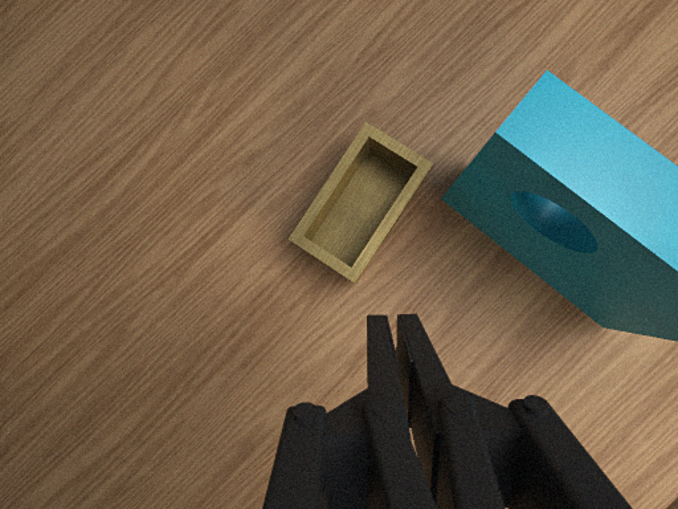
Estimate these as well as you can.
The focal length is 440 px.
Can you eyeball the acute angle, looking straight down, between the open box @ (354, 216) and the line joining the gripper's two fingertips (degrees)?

55

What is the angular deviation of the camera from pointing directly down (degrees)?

6

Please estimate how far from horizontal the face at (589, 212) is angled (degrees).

89

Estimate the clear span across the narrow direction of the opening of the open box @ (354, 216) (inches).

1.5

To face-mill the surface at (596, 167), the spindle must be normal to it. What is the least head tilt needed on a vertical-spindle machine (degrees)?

0

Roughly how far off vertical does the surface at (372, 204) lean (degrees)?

90

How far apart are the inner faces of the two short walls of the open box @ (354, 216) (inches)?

3.2

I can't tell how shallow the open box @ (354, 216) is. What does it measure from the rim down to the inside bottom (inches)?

1.5

